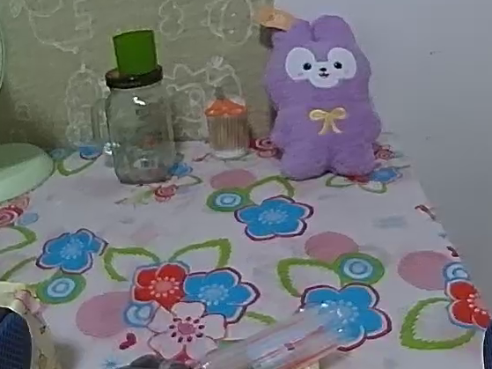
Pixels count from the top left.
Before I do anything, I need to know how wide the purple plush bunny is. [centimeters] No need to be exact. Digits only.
12
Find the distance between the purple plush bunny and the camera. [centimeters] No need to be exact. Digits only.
67
